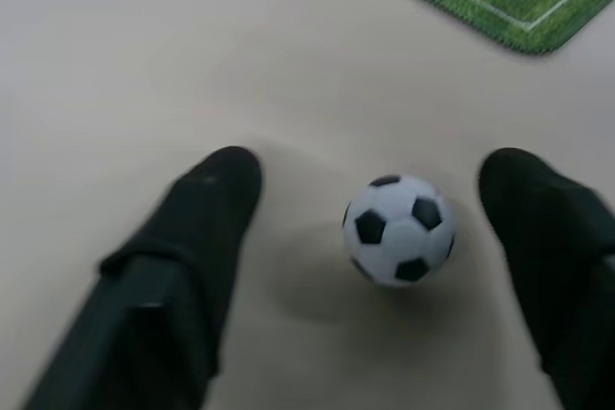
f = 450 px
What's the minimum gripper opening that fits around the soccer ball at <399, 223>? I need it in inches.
1
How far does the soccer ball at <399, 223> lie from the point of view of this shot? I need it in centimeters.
9
